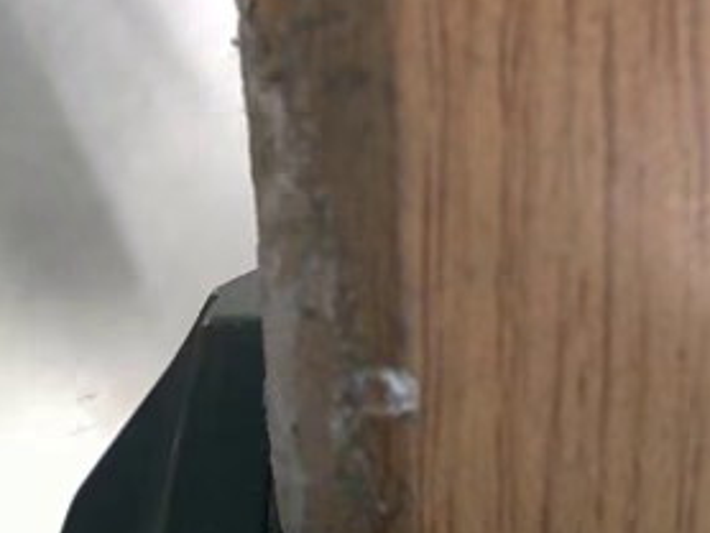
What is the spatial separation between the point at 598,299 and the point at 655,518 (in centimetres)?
1.3

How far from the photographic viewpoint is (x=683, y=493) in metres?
0.055

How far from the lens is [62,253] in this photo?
0.205m

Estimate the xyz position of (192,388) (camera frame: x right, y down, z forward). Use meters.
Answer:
(-0.012, 0.009, 0.073)

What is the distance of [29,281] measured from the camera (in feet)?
0.645

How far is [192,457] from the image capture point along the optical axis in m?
0.068

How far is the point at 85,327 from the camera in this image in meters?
0.206

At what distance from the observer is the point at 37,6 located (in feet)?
0.708

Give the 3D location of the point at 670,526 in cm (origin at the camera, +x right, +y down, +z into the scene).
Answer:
(1.7, 1.4, 5.5)

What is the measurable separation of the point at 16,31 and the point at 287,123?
0.175m

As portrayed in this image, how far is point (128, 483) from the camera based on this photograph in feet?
0.227

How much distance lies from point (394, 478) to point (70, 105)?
0.181m

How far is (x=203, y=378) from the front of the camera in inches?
2.91

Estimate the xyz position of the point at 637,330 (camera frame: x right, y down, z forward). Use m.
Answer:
(0.015, 0.003, 0.053)

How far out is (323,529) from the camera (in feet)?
0.186
